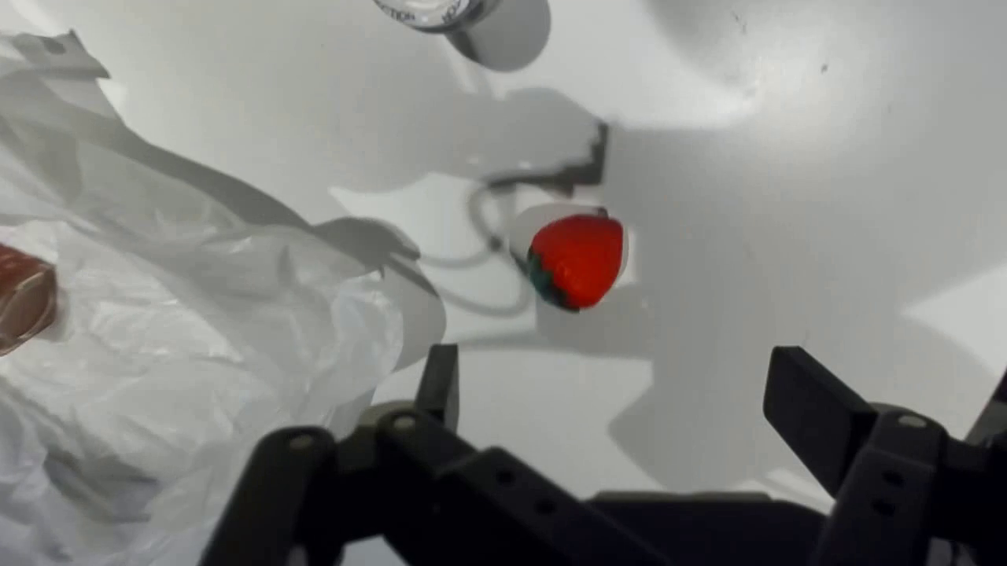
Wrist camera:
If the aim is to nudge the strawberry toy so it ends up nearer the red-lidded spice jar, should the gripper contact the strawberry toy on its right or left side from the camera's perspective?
right

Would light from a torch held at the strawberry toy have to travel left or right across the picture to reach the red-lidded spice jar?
left

